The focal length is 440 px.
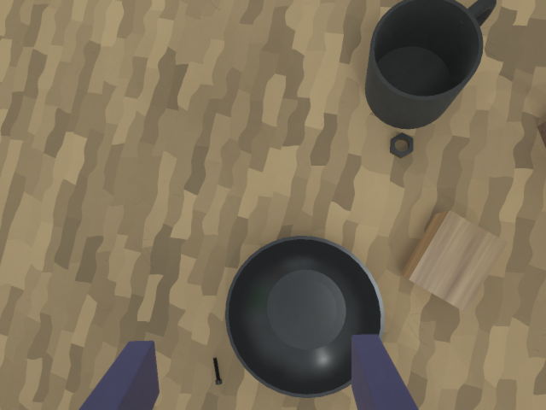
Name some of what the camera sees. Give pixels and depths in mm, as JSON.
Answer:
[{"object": "bolt", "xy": [217, 371], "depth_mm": 415}, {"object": "nut", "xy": [404, 138], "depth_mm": 400}, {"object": "mug", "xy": [423, 59], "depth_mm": 405}, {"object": "block", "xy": [454, 259], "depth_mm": 343}, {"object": "bowl", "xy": [301, 314], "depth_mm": 406}]

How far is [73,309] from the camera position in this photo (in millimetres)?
447

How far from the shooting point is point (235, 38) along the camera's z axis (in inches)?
17.33

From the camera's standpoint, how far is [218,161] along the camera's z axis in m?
0.434

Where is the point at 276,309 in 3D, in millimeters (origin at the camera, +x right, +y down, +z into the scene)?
(4, 97, 410)

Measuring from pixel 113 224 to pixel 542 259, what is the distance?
1.315 feet

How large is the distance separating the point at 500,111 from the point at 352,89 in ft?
0.435

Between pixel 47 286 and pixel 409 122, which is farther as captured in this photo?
pixel 47 286

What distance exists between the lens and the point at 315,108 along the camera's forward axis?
0.422 metres

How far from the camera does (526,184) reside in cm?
38.7

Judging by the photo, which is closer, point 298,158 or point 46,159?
point 298,158

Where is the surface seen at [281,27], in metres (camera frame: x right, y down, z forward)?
(0.008, -0.174, 0.433)

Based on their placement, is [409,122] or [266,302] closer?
[409,122]

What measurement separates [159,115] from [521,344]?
39.5cm

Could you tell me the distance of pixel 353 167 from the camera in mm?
412

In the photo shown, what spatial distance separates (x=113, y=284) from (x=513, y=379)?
37.8cm

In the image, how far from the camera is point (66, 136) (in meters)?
0.463

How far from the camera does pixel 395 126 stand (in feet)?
1.333
